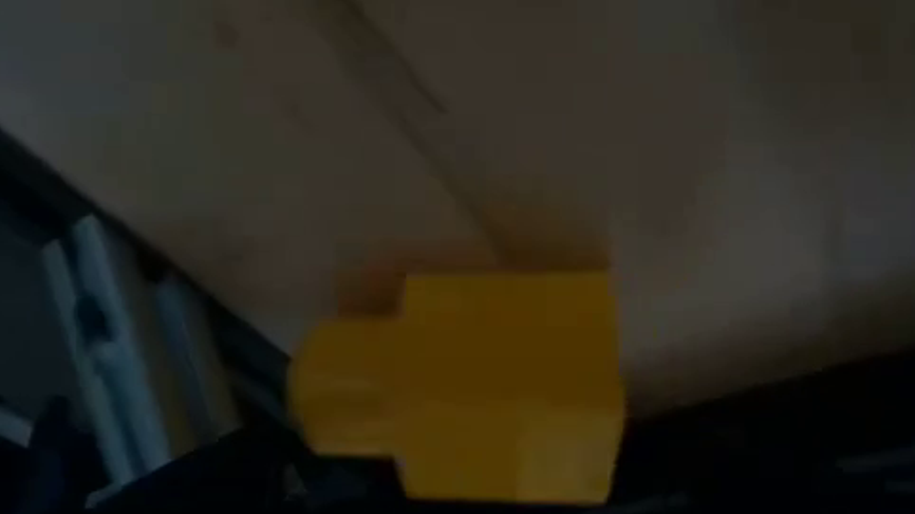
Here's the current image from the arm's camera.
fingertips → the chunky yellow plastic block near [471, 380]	0.015 metres
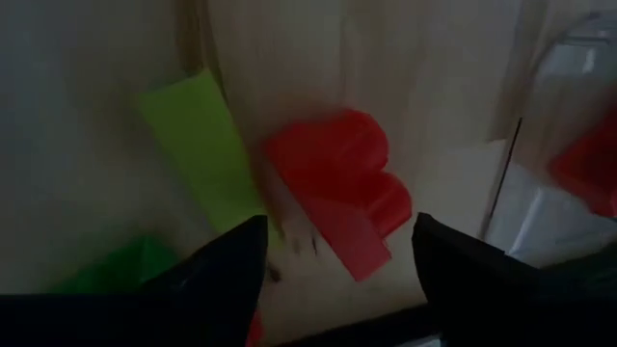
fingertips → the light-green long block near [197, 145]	0.056 metres
